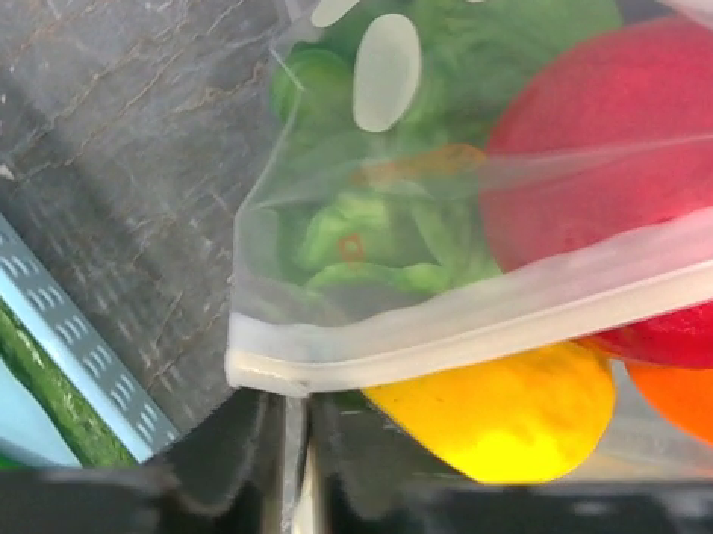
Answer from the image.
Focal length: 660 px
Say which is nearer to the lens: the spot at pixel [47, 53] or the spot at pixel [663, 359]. Of the two, the spot at pixel [47, 53] and the spot at pixel [663, 359], the one nearest the camera is the spot at pixel [663, 359].
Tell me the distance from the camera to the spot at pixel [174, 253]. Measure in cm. The spot at pixel [174, 253] lies at roughly 27.6 centimeters from the camera.
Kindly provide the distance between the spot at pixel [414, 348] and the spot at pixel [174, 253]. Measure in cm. The real-world distance between the spot at pixel [414, 348] and the spot at pixel [174, 253] is approximately 19.4 centimeters.
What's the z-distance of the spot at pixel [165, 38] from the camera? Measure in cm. Measured from the camera, the spot at pixel [165, 38] is 27.2 centimeters away.
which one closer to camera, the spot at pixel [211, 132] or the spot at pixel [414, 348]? From the camera's viewpoint, the closer of the spot at pixel [211, 132] and the spot at pixel [414, 348] is the spot at pixel [414, 348].
